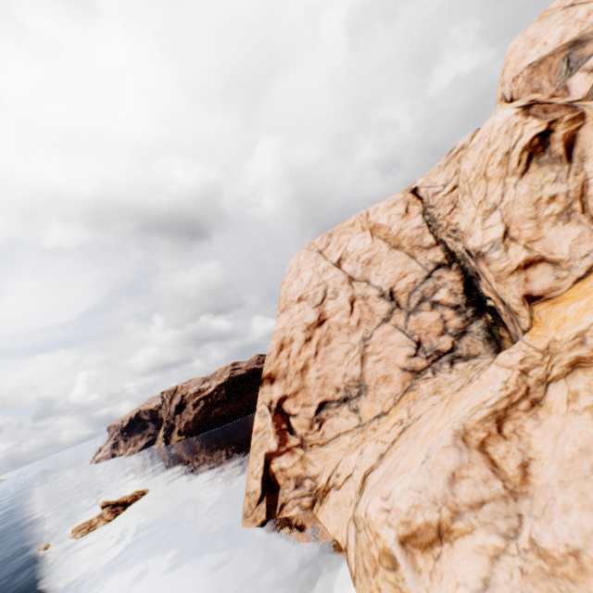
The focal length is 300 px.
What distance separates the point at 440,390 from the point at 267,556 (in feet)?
60.1

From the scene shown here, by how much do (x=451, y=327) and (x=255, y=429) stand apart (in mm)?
24400

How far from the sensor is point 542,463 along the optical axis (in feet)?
35.1

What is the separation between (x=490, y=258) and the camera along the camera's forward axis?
19.5 meters

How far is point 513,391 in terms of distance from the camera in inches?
543

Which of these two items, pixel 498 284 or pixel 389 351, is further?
pixel 389 351

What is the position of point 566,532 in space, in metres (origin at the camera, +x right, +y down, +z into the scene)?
(7.49, 6.54, 8.22)

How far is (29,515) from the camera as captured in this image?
63.2m

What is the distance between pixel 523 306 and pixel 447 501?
12.1 meters

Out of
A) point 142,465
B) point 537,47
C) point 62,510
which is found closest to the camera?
point 537,47

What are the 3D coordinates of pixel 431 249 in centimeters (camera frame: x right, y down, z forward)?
(1412, -490, 3106)

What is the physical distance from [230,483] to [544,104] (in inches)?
1852

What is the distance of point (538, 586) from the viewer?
8039mm

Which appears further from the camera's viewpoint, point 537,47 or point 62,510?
point 62,510

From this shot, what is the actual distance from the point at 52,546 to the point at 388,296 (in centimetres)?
5435

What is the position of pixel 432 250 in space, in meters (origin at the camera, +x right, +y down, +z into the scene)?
(14.19, -4.79, 30.98)

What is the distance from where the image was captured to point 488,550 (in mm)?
9617

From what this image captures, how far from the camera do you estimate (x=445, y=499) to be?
11406 mm

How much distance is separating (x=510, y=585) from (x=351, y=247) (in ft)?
116

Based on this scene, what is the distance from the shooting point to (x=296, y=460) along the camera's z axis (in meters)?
28.2

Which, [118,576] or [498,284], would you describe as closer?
[498,284]

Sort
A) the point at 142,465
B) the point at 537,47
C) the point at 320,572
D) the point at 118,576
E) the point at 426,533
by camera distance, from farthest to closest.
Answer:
the point at 142,465
the point at 537,47
the point at 118,576
the point at 320,572
the point at 426,533

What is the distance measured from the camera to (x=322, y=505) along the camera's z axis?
23.1 m
